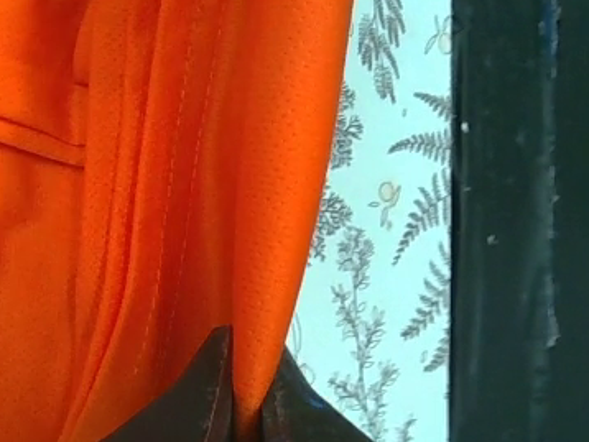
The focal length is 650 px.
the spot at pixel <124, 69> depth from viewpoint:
16 cm
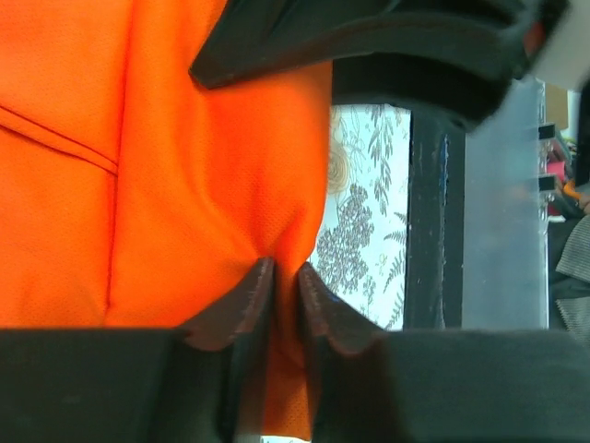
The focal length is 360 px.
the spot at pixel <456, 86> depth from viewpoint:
15 cm
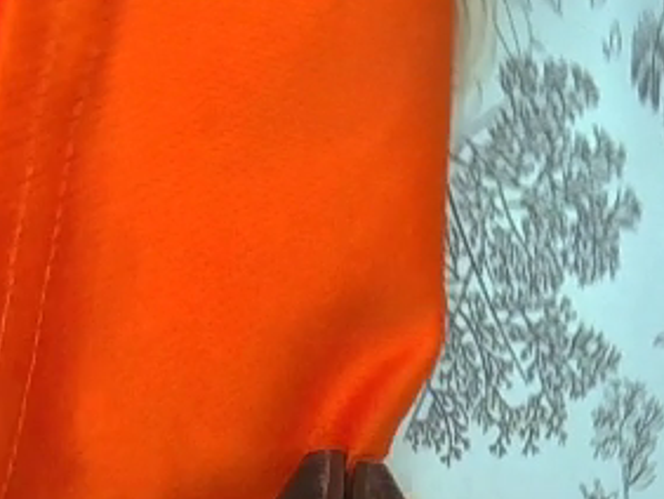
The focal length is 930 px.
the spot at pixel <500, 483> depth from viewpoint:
18 cm
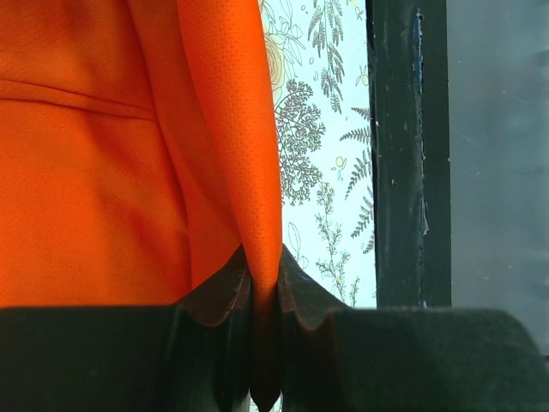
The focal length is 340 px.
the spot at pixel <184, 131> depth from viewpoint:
15 cm
